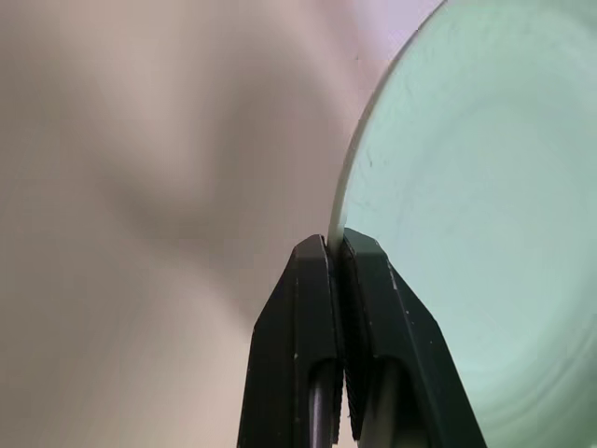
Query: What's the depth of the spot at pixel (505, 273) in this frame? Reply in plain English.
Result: Approximately 14.1cm.
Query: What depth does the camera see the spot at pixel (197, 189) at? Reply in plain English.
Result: Maybe 16.0cm.
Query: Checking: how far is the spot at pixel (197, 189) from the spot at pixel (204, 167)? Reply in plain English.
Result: Somewhere around 1.1cm.
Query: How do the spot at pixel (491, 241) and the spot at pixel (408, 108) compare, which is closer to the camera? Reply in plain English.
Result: The spot at pixel (408, 108) is nearer the lens.
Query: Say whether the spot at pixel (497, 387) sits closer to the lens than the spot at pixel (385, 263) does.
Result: No.
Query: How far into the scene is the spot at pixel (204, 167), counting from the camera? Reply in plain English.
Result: Estimated at 16.4cm.
